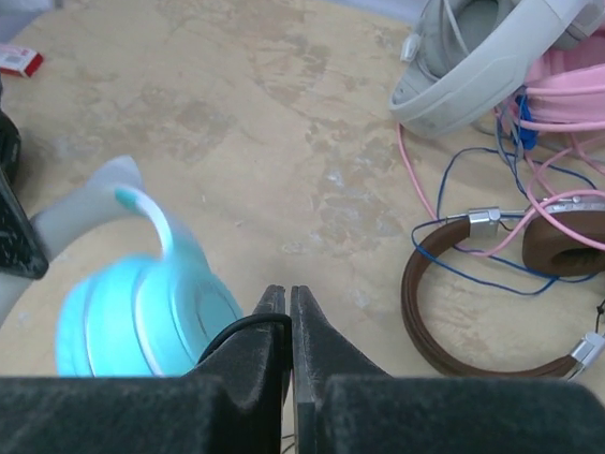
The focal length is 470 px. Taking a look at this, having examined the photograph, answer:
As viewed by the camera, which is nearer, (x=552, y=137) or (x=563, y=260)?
(x=563, y=260)

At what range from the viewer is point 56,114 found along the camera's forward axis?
578 mm

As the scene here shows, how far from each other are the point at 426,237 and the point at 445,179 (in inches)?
3.58

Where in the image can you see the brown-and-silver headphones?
(570, 261)

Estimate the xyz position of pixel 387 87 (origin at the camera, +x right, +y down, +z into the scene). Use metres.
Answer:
(0.096, -0.157, 0.536)

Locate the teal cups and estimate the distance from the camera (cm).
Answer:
(141, 315), 16.9 cm

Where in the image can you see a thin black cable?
[241, 325]

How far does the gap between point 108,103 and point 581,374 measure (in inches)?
22.62

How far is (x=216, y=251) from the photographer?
1.502 ft

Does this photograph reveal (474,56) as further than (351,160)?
No

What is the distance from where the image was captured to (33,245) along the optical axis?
26.8 cm

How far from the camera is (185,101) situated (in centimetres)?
56.3

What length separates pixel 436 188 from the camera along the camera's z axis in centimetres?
46.4

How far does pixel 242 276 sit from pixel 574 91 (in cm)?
30.5

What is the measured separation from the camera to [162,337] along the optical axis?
166 mm

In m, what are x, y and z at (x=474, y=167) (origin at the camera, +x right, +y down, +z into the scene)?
(0.172, -0.058, 0.470)

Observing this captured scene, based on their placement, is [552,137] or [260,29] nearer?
[552,137]

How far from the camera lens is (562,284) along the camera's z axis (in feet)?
1.321

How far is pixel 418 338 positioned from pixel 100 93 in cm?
48.5

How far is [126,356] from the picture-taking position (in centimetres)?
16.1
